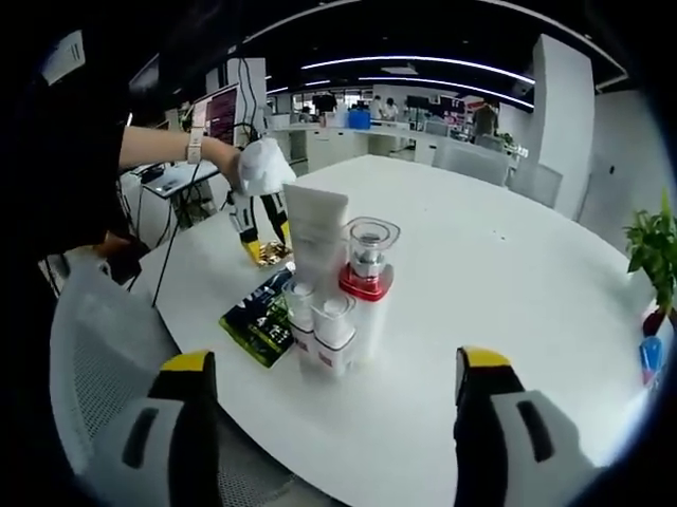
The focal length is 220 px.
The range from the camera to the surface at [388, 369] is 0.22m.
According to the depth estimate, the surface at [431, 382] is 0.20m from the camera.
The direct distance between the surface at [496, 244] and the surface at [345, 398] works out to 0.46m.
